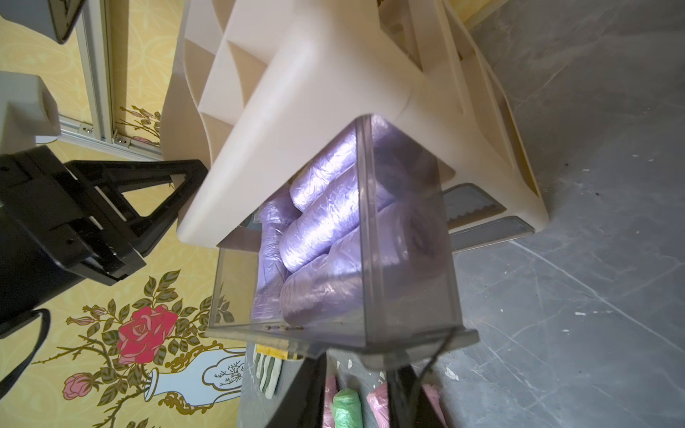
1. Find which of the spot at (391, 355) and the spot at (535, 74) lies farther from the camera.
the spot at (535, 74)
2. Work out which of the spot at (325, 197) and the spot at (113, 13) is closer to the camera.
the spot at (325, 197)
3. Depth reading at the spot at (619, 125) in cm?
20.2 centimeters
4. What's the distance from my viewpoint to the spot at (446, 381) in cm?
26.3 centimeters
